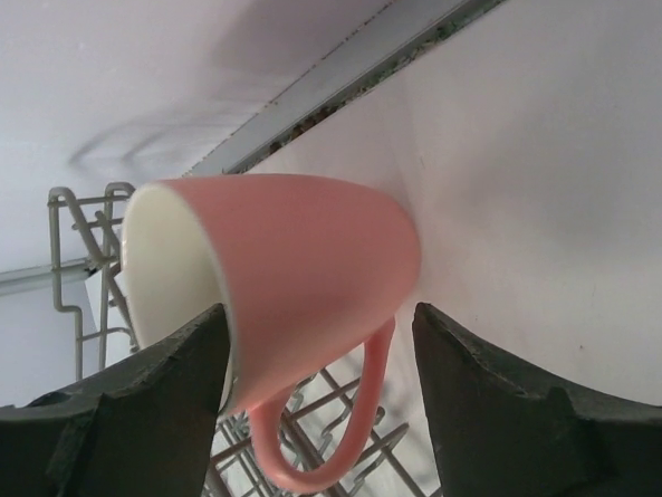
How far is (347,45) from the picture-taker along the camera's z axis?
0.20 m

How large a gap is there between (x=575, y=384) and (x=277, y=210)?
91 mm

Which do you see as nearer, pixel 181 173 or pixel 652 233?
pixel 652 233

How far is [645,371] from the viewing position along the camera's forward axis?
135mm

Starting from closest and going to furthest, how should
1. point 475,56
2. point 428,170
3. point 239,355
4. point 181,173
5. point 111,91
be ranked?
point 239,355 < point 475,56 < point 428,170 < point 111,91 < point 181,173

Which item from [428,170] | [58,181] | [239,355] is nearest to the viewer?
[239,355]

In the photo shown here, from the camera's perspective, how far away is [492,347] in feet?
0.33

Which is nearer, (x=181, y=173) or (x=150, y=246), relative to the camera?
(x=150, y=246)

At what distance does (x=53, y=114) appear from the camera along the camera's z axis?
0.21m

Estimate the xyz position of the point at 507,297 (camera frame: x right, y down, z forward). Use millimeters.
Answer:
(66, 18, 163)

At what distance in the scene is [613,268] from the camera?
13.6 cm

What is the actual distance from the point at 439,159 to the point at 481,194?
2.3cm

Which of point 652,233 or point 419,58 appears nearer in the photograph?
point 652,233

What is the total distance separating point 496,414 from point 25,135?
0.26m

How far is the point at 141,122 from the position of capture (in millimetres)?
244

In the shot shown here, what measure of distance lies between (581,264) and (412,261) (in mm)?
62

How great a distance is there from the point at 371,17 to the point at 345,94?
0.04 meters

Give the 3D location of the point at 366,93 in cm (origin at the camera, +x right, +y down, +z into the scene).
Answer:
(1.6, -6.9, 19.5)

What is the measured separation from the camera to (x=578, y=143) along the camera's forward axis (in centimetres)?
13.8

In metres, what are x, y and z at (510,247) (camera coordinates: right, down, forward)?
(0.066, 0.000, 0.159)

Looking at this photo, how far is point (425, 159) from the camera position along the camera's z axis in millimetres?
179

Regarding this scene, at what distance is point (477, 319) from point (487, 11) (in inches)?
4.48

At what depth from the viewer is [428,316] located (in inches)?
5.07
